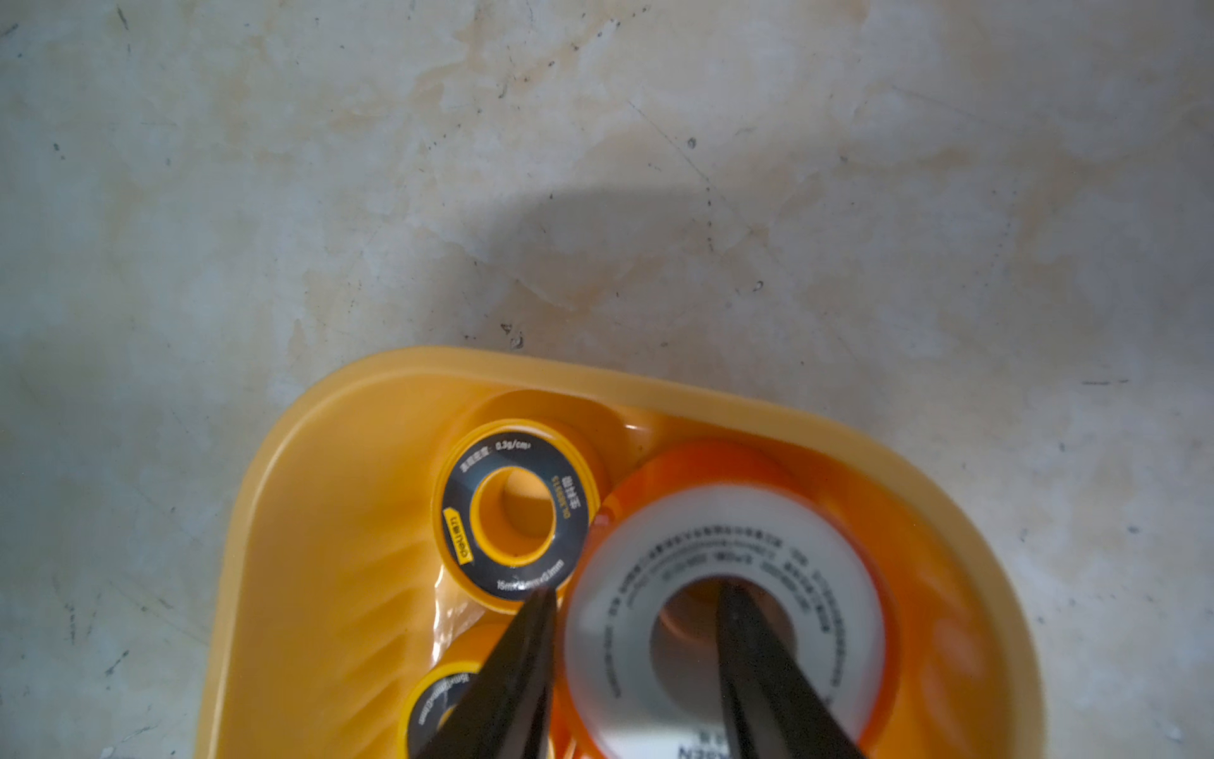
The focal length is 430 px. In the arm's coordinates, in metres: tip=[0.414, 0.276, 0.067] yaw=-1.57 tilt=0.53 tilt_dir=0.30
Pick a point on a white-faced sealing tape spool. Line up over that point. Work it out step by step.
White-faced sealing tape spool: pixel (714, 530)
Spot straight below the gripper: (624, 613)
Gap right in the image ≈ 0.020 m
Gap up in the image ≈ 0.020 m
Image right, in the arm's axes = (cos(yaw), sin(yaw)) = (cos(-1.57), sin(-1.57)) = (0.001, -1.000)
Image up, in the arm's axes = (-sin(yaw), cos(yaw)) = (1.000, 0.001)
Move = gap right × image right + gap up × image up = 0.020 × (0.001, -1.000) + 0.020 × (1.000, 0.001) = (0.020, -0.020) m
Target = tip + move = (0.414, 0.276) + (0.020, -0.020) = (0.434, 0.256) m
Distance to move = √(0.020² + (-0.020)²) = 0.028 m
Lined up already (within 0.02 m)? 0.028 ≥ 0.02, so no
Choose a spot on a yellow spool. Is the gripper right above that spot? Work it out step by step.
Yellow spool: pixel (520, 486)
Spot straight below the gripper: (624, 613)
Gap right in the image ≈ -0.042 m
Gap up in the image ≈ 0.016 m
Image right, in the arm's axes = (cos(yaw), sin(yaw)) = (cos(-1.57), sin(-1.57)) = (0.001, -1.000)
Image up, in the arm's axes = (-sin(yaw), cos(yaw)) = (1.000, 0.001)
Move = gap right × image right + gap up × image up = -0.042 × (0.001, -1.000) + 0.016 × (1.000, 0.001) = (0.016, 0.042) m
Target = tip + move = (0.414, 0.276) + (0.016, 0.042) = (0.430, 0.318) m
Distance to move = √(0.016² + 0.042²) = 0.045 m
Lined up (within 0.02 m)? 0.045 ≥ 0.02, so no
